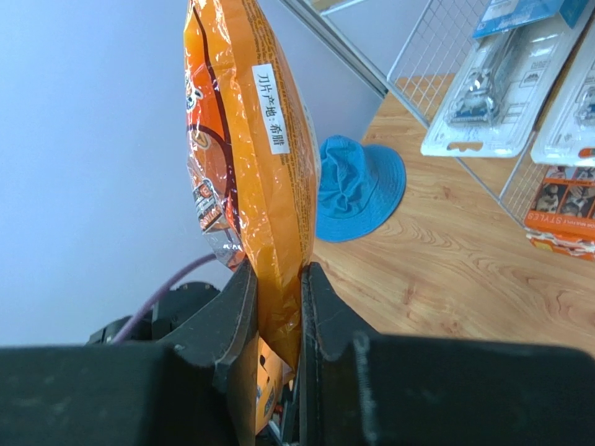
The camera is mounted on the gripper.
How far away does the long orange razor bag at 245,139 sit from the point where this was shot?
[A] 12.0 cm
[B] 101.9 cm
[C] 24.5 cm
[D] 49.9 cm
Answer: [A]
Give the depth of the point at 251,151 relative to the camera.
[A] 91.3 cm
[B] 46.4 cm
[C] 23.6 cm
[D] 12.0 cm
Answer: [D]
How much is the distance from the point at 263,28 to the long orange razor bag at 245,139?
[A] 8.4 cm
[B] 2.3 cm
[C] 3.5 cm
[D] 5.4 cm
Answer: [C]
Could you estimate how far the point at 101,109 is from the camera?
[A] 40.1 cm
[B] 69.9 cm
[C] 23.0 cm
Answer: [B]
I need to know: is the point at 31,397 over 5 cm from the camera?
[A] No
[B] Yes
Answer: [A]
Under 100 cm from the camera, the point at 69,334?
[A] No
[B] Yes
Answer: [B]
